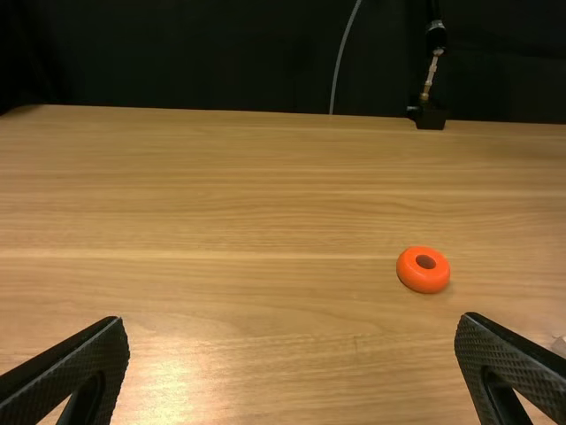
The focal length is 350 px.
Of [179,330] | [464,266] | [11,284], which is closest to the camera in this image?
[179,330]

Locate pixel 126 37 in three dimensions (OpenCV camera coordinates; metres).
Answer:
(-0.275, -0.298, 0.589)

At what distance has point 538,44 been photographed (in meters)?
0.650

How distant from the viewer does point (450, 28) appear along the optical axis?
63.6 centimetres

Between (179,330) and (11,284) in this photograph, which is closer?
(179,330)

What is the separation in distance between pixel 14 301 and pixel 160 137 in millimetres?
291

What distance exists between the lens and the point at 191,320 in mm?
252

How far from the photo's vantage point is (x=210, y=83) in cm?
64.7

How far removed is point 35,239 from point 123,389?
18.2 cm

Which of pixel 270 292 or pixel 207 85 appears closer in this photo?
pixel 270 292

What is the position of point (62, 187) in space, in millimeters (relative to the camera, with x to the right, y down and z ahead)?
(-246, -26, 378)

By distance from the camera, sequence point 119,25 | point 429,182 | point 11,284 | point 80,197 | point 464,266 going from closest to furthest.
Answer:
1. point 11,284
2. point 464,266
3. point 80,197
4. point 429,182
5. point 119,25

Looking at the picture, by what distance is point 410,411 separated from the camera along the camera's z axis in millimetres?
209

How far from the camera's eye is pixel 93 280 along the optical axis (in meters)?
0.277

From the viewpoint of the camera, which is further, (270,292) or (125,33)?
(125,33)

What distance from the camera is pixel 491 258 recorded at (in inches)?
12.77

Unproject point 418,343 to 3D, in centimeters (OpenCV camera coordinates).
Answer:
(9.5, 9.6, 24.7)

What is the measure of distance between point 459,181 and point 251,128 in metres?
0.303

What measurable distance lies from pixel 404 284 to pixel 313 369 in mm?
111

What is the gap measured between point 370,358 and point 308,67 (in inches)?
21.61

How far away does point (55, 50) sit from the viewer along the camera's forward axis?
0.597 m

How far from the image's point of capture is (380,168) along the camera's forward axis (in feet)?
1.487

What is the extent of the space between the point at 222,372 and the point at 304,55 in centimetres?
56.8
